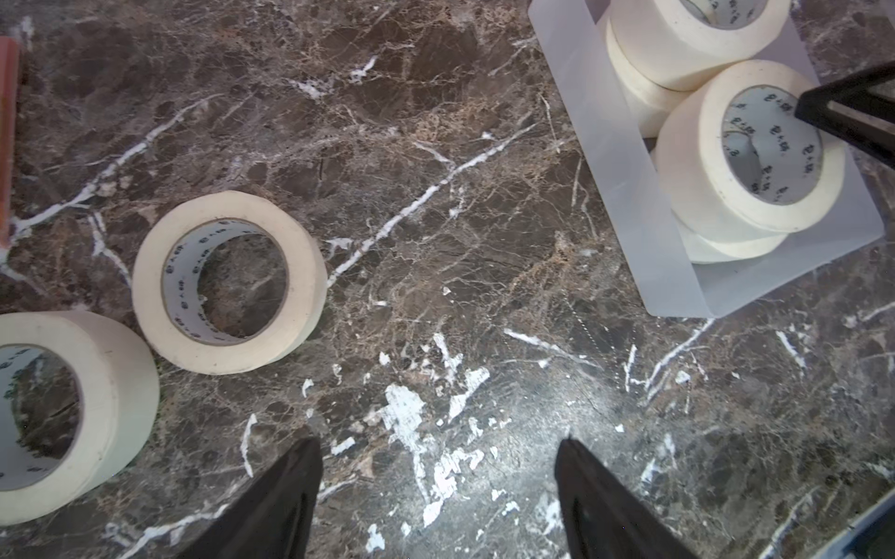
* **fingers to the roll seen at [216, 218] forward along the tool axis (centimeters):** 14.0
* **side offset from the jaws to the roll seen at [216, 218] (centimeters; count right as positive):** -14.8
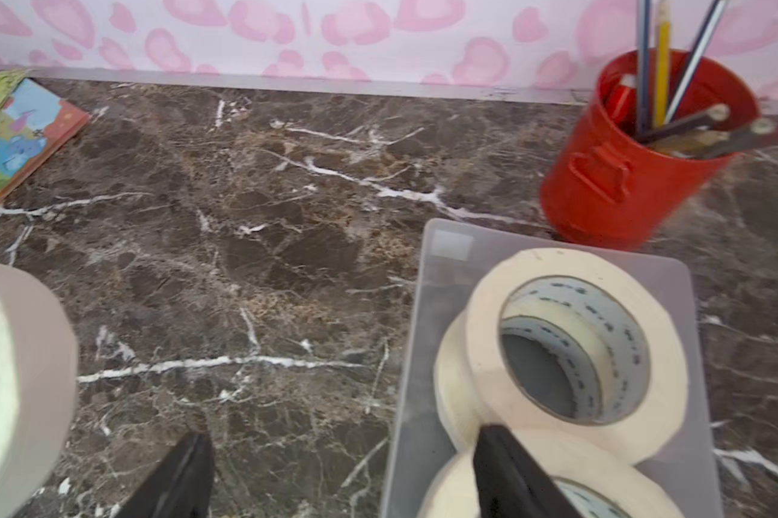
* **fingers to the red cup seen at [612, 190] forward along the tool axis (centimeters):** 19.9
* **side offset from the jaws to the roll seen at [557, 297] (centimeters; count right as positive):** +15.0
